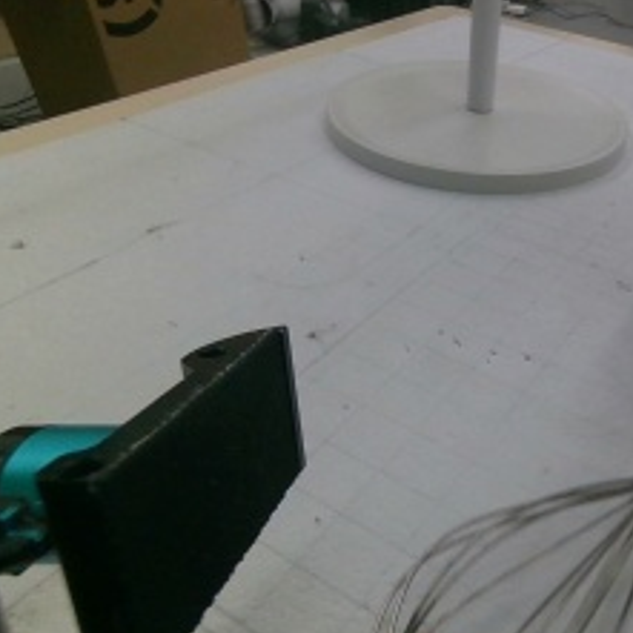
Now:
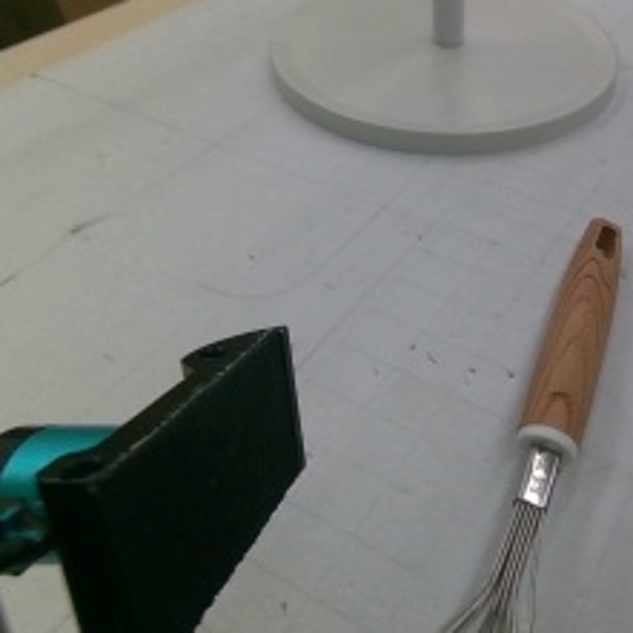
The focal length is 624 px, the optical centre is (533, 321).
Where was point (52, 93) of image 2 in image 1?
[138, 132]
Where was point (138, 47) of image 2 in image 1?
[213, 103]
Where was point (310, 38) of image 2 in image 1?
[361, 101]
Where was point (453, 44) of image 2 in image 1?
[485, 111]
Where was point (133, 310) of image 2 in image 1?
[196, 291]
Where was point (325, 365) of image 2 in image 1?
[362, 341]
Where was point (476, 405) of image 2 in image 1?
[496, 378]
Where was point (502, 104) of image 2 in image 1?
[525, 155]
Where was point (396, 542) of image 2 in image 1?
[420, 478]
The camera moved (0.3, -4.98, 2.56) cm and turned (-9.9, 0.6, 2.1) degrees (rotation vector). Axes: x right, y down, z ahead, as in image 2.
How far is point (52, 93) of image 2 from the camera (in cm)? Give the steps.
Match in image 1: (138, 132)
Lens distortion: small
Corrected for the turn = (138, 132) rotated by (9.9, -0.6, -2.1) degrees = (91, 21)
Parallax in y = 21 - 93 = -72 px
Pixels from centre = 21 - 321 = -300 px
Depth = (focal length * move down - pixels from centre * move ahead) / parallax = (624 * (-4.98) - (-300) * 2.56) / (-72) = (-3107.52 - (-768)) / (-72) = -2339.52 / (-72) = 32.5 cm
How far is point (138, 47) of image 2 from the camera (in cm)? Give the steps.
Match in image 1: (213, 103)
Lens distortion: small
Corrected for the turn = (213, 103) rotated by (9.9, -0.6, -2.1) degrees = (168, -15)
Parallax in y = -15 - 47 = -62 px
Pixels from centre = -15 - 321 = -336 px
Depth = (focal length * move down - pixels from centre * move ahead) / parallax = (624 * (-4.98) - (-336) * 2.56) / (-62) = (-3107.52 - (-860.16)) / (-62) = -2247.36 / (-62) = 36.2 cm
